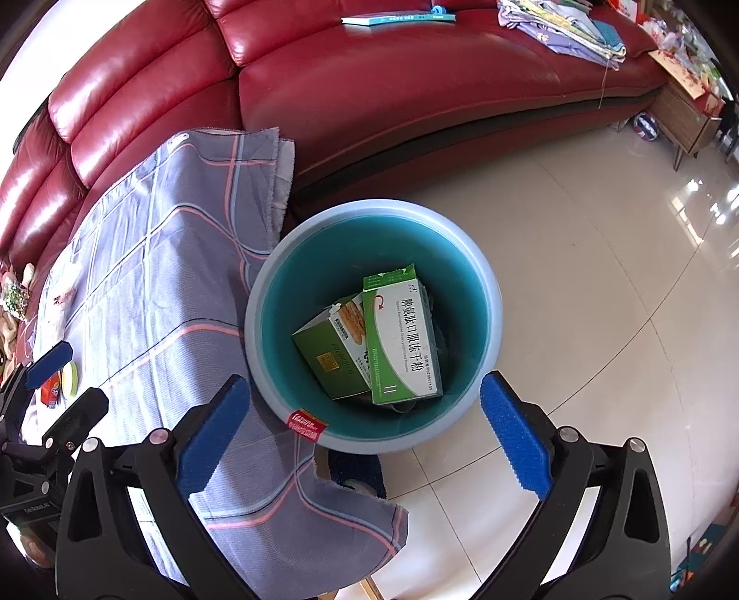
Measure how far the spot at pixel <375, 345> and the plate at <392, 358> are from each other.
There isn't a plate in this view.
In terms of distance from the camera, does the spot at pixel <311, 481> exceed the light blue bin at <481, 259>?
yes
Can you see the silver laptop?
no
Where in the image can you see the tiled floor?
<578, 277>
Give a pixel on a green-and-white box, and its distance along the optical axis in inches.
<400, 337>, 12 inches
